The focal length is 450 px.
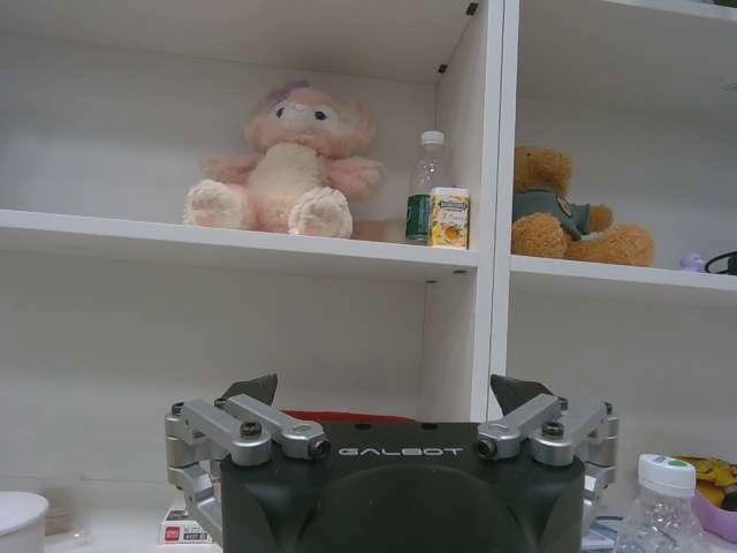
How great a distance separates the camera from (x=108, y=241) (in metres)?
0.49

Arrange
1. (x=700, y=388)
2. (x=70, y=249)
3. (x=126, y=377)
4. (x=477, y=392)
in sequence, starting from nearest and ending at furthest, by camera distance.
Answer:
(x=477, y=392), (x=70, y=249), (x=126, y=377), (x=700, y=388)

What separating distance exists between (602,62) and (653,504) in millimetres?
625

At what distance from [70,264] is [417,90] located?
620mm

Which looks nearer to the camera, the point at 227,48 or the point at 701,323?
the point at 227,48

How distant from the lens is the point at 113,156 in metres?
0.70

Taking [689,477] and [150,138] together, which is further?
[150,138]

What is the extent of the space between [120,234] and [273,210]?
0.18 metres

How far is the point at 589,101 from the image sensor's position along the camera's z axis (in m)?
0.78

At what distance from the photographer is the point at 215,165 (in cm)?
61.1

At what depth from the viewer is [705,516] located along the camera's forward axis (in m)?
0.61

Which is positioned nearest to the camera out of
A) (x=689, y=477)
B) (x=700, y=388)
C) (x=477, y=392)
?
(x=689, y=477)

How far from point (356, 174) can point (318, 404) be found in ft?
1.17

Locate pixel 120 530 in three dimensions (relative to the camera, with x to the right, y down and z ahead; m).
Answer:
(-0.279, 0.289, 0.514)

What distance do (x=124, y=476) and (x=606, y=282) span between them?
721 mm

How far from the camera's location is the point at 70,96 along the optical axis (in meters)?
0.70

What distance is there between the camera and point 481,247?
1.652 ft

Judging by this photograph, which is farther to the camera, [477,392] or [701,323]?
[701,323]

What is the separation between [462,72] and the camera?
62.1 cm

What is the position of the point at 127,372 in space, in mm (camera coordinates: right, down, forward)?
(-355, 140, 676)

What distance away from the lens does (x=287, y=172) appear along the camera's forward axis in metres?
0.59

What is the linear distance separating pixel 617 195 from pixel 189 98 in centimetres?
74.4

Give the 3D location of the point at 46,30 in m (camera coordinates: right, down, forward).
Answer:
(-0.481, -0.381, 0.681)
